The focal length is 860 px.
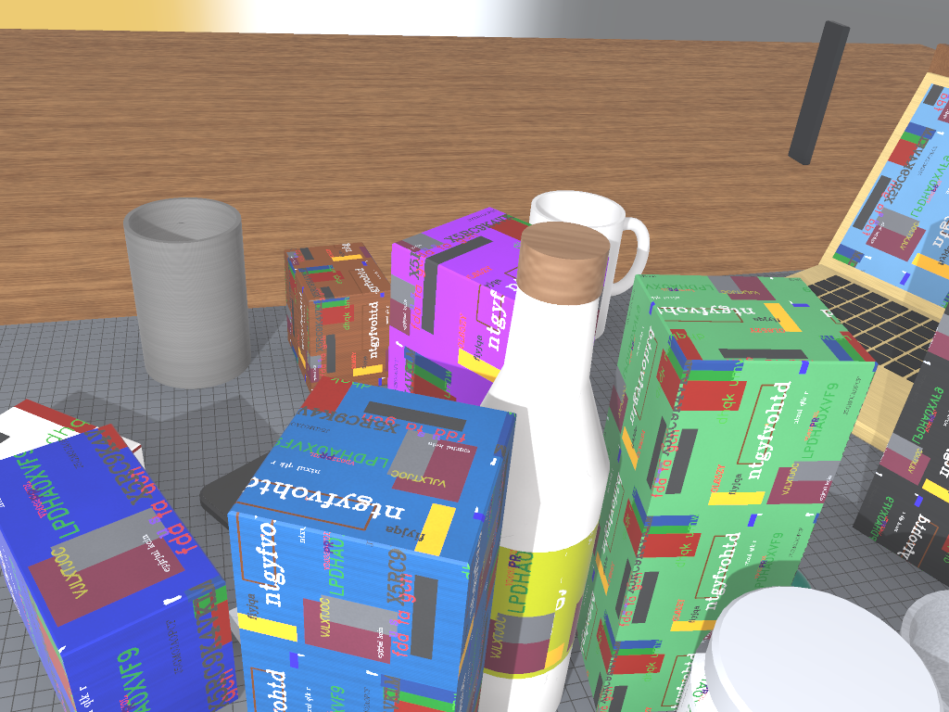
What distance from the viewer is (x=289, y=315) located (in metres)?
0.628

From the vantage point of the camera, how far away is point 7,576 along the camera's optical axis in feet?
1.341

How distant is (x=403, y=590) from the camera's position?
24.0 centimetres

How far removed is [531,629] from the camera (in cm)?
34.9

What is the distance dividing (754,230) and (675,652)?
105.02 inches

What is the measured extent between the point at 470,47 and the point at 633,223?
14.273 ft

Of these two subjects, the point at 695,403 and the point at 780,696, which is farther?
the point at 695,403

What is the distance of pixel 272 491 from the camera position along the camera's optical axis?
24.7cm

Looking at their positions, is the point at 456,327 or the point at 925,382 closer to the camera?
the point at 456,327

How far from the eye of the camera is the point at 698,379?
0.299 metres

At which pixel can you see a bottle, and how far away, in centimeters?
(547, 467), 31.0 centimeters

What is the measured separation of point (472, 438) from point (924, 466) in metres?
0.322

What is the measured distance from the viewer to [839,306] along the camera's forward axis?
74.6cm

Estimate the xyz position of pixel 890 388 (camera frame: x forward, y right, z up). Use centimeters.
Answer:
(63.9, 31.0, -2.5)

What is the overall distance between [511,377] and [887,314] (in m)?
0.551

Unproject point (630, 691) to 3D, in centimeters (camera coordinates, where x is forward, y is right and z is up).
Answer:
(39.2, 7.1, -15.3)

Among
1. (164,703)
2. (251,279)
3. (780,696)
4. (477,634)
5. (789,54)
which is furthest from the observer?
(789,54)

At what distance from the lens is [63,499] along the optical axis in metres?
0.382
